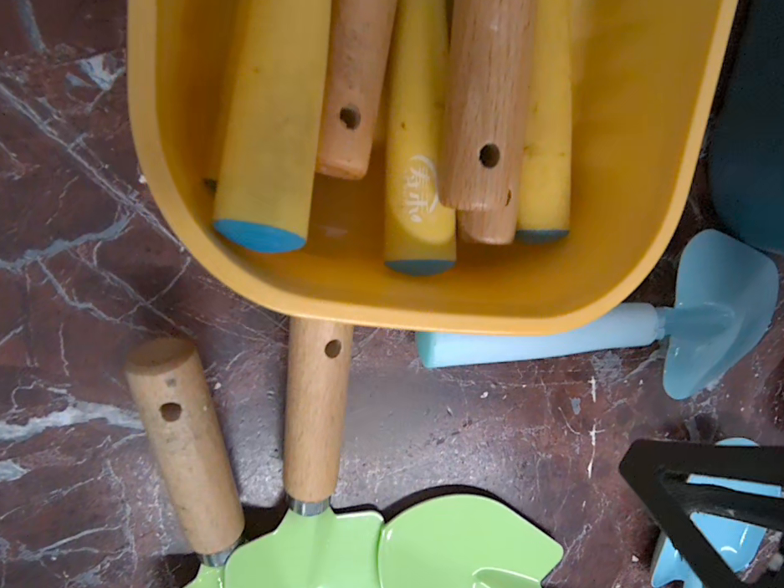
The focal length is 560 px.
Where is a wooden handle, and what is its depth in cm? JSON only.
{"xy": [164, 373], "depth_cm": 17.7}
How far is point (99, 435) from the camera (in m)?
0.212
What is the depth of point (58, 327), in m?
0.198
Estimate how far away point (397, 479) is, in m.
0.256
